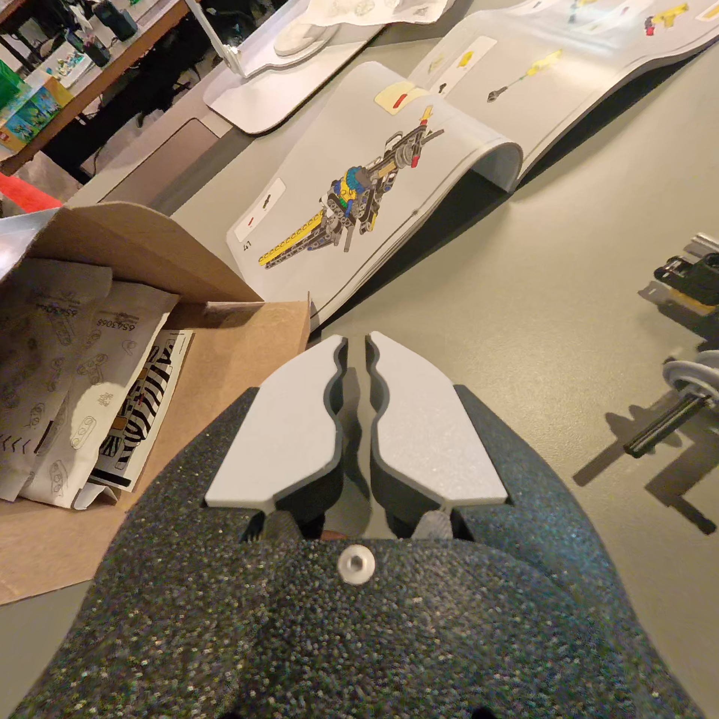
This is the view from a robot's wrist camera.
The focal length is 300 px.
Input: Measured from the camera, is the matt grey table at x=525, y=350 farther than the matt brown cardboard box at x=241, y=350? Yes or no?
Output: No
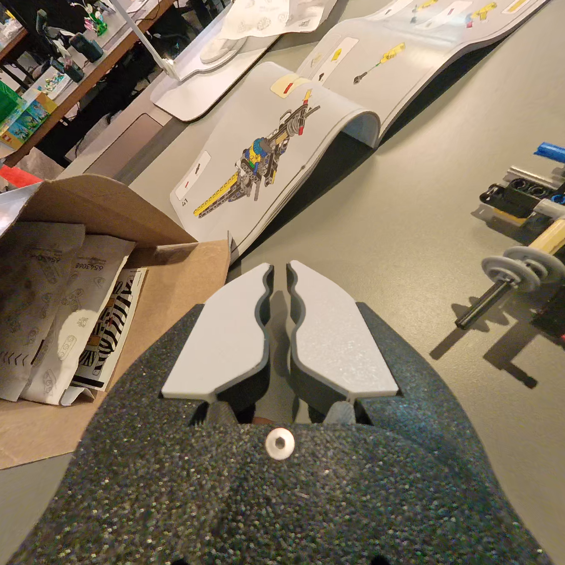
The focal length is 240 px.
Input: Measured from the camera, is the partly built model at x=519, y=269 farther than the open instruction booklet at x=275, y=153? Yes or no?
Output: No
